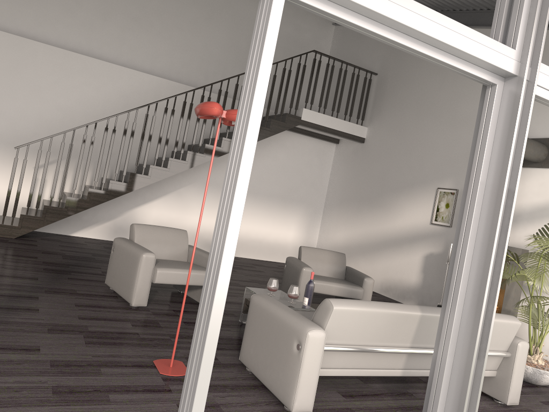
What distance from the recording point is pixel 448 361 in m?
2.77

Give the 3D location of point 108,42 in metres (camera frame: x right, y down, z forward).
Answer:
(-3.15, -2.74, 9.00)

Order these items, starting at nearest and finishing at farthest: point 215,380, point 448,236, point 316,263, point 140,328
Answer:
point 215,380 < point 140,328 < point 316,263 < point 448,236

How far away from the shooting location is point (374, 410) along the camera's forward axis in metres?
3.16

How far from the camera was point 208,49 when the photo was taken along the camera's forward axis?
989cm

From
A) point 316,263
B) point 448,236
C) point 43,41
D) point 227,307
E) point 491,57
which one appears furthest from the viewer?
point 43,41

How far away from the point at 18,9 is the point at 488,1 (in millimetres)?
7705

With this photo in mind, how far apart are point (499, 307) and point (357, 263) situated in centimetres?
330

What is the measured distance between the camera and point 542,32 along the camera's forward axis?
2785mm

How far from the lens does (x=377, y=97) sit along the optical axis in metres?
9.28

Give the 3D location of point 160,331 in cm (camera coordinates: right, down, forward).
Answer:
(-94, 118, 392)

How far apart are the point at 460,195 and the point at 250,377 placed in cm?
493

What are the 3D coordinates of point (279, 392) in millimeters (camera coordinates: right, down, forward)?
(31, 1265, 2927)

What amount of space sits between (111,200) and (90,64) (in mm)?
2330

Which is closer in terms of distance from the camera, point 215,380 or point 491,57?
point 491,57

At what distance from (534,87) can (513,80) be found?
121mm

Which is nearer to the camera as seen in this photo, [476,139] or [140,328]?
[476,139]

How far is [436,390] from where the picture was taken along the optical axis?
2796 millimetres

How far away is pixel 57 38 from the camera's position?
8.61 meters

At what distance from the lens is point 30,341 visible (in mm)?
3183

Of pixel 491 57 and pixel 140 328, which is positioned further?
pixel 140 328

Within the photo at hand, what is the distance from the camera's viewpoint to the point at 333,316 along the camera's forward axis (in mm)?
2894

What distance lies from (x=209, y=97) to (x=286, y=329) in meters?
5.59
